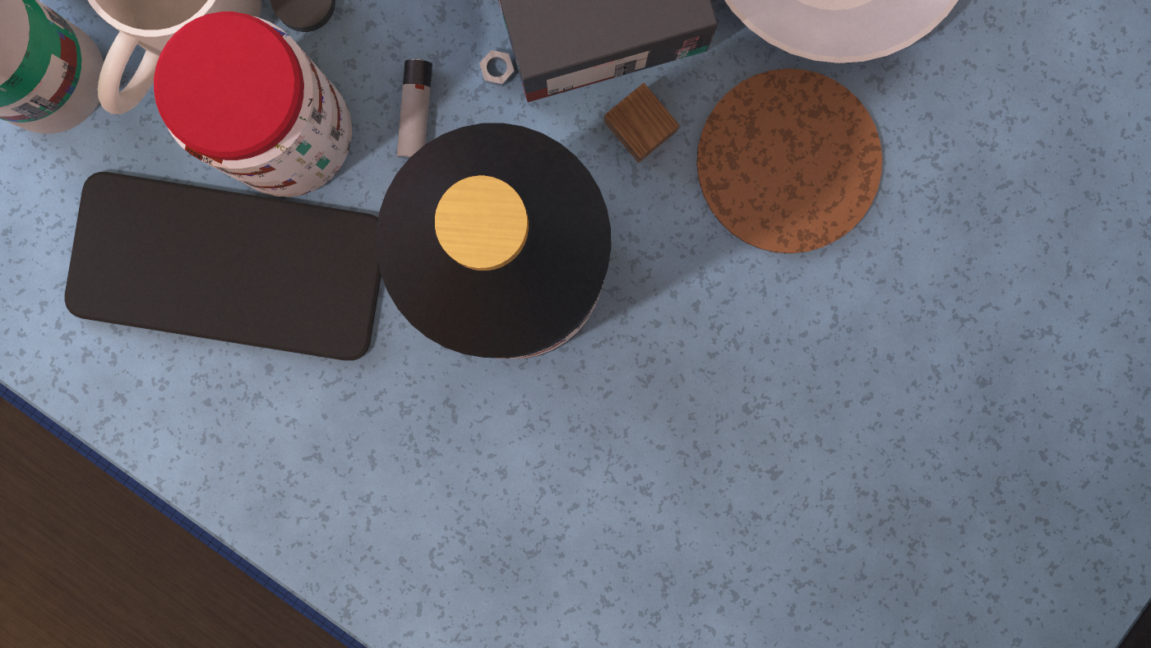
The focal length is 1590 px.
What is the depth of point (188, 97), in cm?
68.2
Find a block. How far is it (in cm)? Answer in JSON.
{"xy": [640, 122], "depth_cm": 80.6}
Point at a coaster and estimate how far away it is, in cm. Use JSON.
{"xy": [789, 160], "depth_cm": 82.4}
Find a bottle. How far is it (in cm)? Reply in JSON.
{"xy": [494, 242], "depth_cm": 51.6}
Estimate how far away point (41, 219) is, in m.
0.828
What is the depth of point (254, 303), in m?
0.818
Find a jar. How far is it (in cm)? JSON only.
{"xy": [251, 104], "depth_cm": 68.2}
